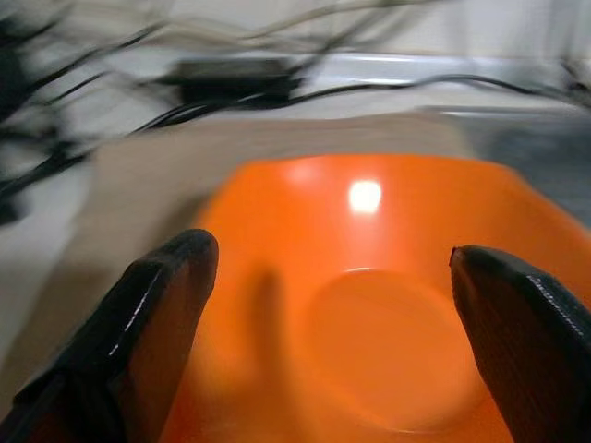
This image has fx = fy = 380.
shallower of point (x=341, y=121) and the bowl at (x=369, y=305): The bowl at (x=369, y=305).
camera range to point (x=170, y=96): 38.8 cm.
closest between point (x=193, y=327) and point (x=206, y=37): Point (x=193, y=327).
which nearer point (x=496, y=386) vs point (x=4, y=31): Point (x=496, y=386).
